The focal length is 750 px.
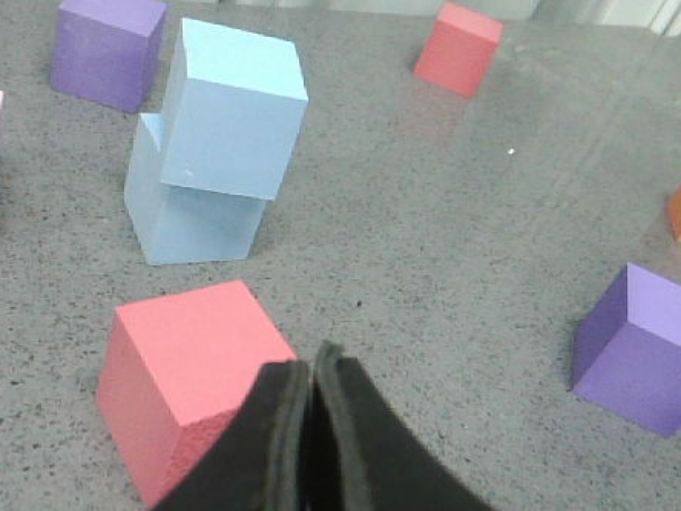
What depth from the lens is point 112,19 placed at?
48.3cm

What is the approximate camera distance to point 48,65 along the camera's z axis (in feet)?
1.73

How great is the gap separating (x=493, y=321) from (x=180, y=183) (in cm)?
21.6

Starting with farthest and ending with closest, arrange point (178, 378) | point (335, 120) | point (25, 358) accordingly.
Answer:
point (335, 120) > point (25, 358) > point (178, 378)

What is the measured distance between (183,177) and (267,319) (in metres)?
0.09

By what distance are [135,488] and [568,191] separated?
0.46m

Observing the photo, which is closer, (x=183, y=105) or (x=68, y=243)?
(x=183, y=105)

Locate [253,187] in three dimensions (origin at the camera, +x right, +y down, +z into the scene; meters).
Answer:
(-0.044, -0.034, 0.380)

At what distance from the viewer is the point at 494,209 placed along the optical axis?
57.8 centimetres

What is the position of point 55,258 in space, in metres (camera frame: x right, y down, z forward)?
(-0.149, 0.002, 0.390)

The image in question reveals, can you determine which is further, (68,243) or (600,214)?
(600,214)

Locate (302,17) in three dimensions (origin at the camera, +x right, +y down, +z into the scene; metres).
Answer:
(-0.037, -0.237, 0.744)

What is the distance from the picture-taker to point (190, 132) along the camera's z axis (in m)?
0.35

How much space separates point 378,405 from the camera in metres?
0.10

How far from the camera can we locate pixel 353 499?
0.08 m

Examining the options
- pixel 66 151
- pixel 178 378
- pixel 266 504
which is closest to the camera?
pixel 266 504

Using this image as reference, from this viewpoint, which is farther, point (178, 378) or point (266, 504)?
point (178, 378)

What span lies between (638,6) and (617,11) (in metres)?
0.04

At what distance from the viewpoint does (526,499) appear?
374 mm

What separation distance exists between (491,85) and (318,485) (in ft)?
2.33

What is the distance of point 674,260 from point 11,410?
498 millimetres

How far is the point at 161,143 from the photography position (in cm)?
37.8

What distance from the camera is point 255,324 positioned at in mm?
316
